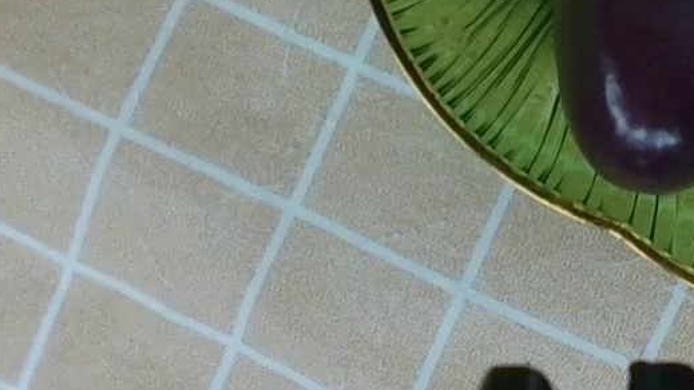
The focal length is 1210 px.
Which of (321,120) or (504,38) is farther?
(321,120)

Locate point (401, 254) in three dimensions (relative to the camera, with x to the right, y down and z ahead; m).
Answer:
(0.013, 0.015, 0.302)

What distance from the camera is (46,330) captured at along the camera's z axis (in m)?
0.333

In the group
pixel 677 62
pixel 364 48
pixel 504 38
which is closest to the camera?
pixel 677 62

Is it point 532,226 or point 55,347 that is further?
point 55,347

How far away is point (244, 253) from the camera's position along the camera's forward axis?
1.031ft

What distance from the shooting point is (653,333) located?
288 mm

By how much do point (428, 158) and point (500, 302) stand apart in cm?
4.0

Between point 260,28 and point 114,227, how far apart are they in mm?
64

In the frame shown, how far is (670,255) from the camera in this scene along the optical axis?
0.823 feet

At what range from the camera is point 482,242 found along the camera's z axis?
29.6 cm

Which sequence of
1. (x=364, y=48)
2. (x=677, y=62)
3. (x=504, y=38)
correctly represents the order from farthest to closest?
(x=364, y=48) > (x=504, y=38) > (x=677, y=62)

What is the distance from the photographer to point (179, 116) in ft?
1.034

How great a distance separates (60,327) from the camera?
1.087 feet

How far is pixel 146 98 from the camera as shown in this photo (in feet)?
1.041

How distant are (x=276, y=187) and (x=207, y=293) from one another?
3.3 cm

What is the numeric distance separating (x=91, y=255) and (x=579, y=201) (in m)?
0.134

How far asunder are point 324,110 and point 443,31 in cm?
5.0

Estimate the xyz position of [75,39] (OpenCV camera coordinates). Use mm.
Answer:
(-67, -40, 321)

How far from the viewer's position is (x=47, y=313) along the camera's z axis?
1.089ft

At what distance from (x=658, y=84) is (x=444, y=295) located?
0.285ft

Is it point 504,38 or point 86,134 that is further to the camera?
point 86,134

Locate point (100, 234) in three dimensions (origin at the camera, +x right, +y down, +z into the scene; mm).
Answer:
(-62, 10, 325)
